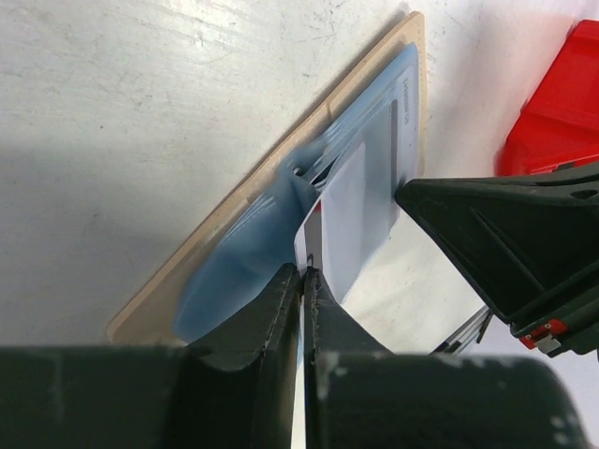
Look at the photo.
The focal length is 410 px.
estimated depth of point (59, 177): 91 mm.
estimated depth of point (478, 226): 187 mm.
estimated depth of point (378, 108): 155 mm.
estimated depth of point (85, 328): 112 mm.
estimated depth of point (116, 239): 108 mm.
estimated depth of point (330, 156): 150 mm.
